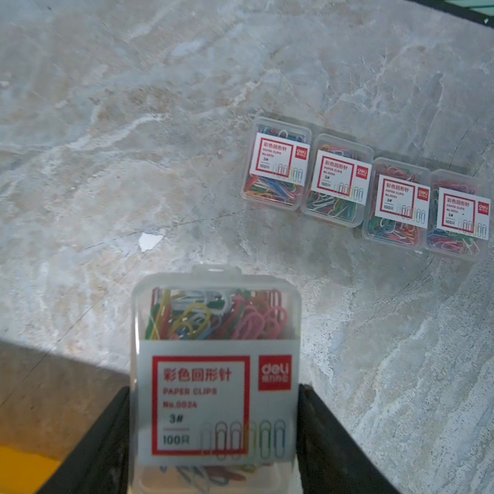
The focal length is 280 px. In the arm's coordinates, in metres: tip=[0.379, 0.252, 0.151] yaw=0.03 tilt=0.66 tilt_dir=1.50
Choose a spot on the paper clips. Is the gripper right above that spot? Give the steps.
Paper clips: at (339, 180)
Where the gripper would land: (211, 403)
Gap right in the image ≈ 0.119 m
Gap up in the image ≈ 0.128 m
Image right, in the arm's axes = (cos(yaw), sin(yaw)) = (cos(0.03), sin(0.03)) = (1.000, 0.030)
Image up, in the arm's axes = (-sin(yaw), cos(yaw)) = (-0.030, 1.000)
Move = gap right × image right + gap up × image up = 0.119 × (1.000, 0.030) + 0.128 × (-0.030, 1.000) = (0.115, 0.132) m
Target = tip + move = (0.379, 0.252) + (0.115, 0.132) = (0.494, 0.384) m
Distance to move = √(0.115² + 0.132²) = 0.175 m
Lined up (within 0.02 m)? 0.175 ≥ 0.02, so no
